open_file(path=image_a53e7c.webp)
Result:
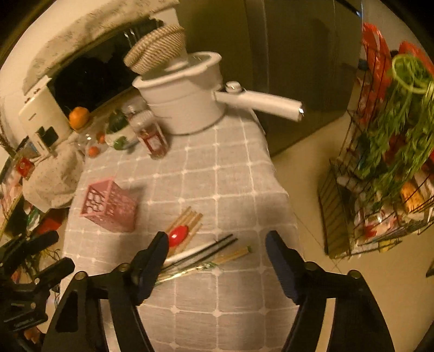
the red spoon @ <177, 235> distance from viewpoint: 28 cm
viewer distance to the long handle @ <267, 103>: 30 cm
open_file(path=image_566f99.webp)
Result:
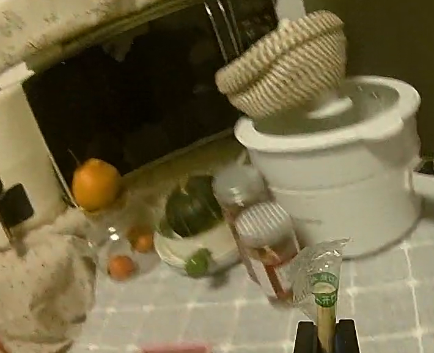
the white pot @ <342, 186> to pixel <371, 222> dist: 7 cm
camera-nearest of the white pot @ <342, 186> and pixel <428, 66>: the white pot @ <342, 186>
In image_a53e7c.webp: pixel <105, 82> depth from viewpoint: 39 cm
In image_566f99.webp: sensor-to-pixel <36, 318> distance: 68 cm
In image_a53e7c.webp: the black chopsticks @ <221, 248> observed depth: 26 cm
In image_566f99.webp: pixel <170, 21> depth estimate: 58 cm
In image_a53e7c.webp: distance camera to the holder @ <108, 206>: 24 cm
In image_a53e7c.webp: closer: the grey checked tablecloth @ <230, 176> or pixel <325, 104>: the grey checked tablecloth @ <230, 176>
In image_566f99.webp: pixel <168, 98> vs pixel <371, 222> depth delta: 21 cm
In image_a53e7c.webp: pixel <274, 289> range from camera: 21 cm
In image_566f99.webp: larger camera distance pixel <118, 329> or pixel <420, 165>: pixel <118, 329>
